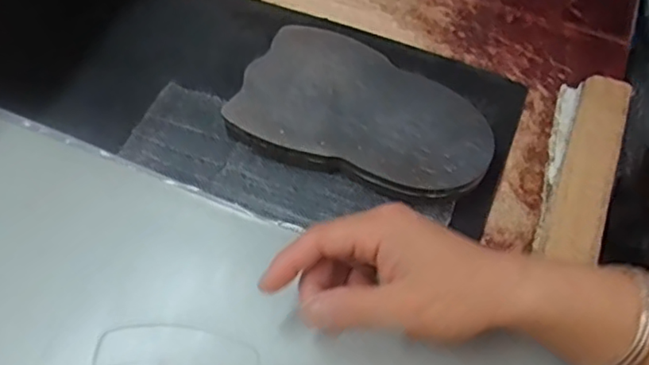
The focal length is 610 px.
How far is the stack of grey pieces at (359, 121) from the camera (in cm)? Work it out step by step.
Opposite edges: (246, 67), (491, 161)
True size: about 19.3 cm
Apparent size = sqrt((491 - 246)^2 + (161 - 67)^2) = 262 px
Distance from the camera = focal length * true size / apparent size = 610 * 19.3 / 262 = 44.9 cm
